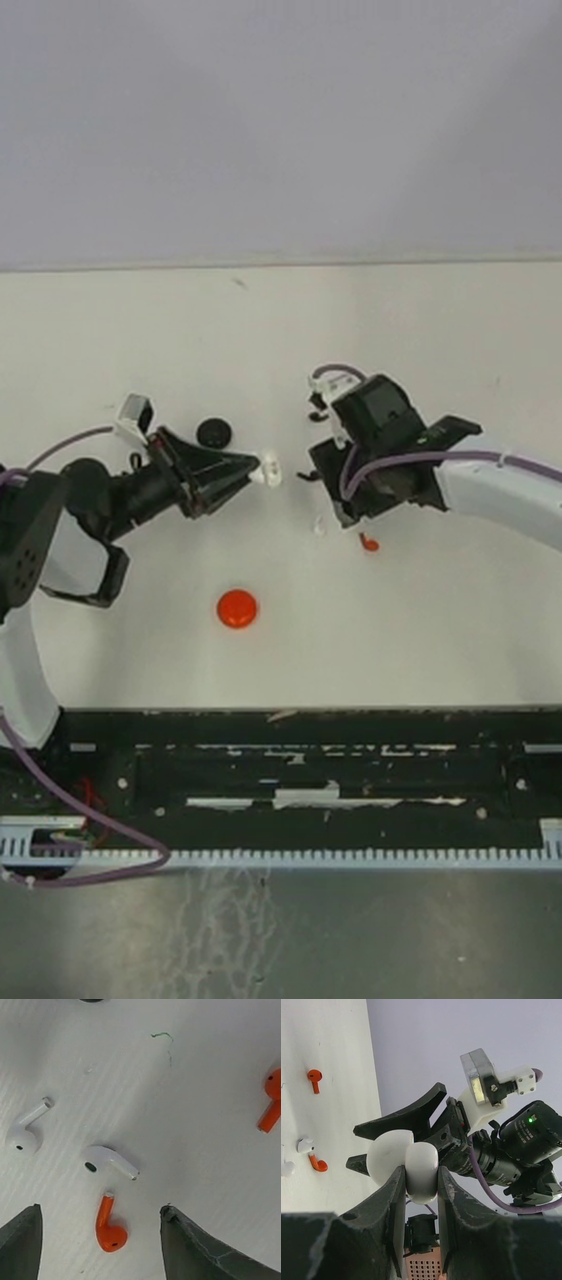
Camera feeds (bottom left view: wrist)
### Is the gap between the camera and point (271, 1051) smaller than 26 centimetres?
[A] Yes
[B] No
[A] Yes

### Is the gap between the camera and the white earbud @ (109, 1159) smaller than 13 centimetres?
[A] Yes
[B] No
[B] No

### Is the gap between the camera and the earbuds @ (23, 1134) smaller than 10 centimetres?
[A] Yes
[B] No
[B] No

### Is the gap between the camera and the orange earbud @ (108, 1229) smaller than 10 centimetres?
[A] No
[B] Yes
[A] No

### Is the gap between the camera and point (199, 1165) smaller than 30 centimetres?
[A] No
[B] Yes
[B] Yes

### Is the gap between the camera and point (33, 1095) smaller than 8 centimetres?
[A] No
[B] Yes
[A] No

